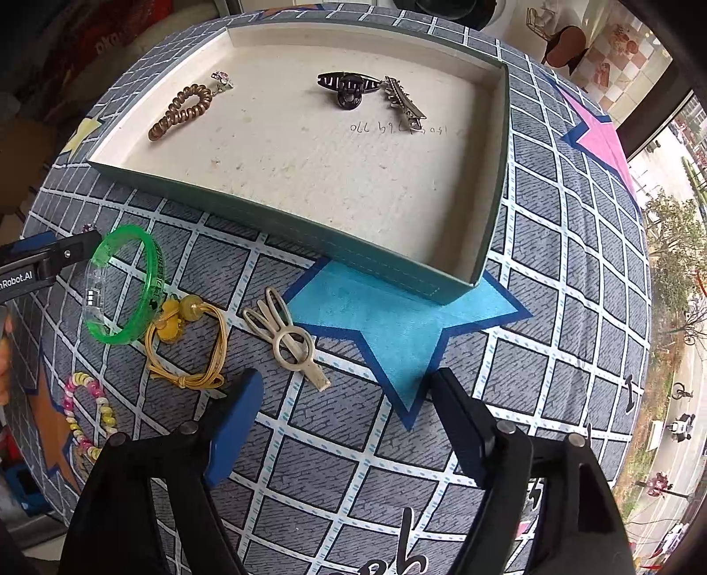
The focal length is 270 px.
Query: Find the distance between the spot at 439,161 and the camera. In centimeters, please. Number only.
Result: 13.9
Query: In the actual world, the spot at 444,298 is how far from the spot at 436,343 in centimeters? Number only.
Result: 2.3
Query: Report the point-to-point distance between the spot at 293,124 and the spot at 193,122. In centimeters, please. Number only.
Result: 9.2
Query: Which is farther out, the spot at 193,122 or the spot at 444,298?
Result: spot at 193,122
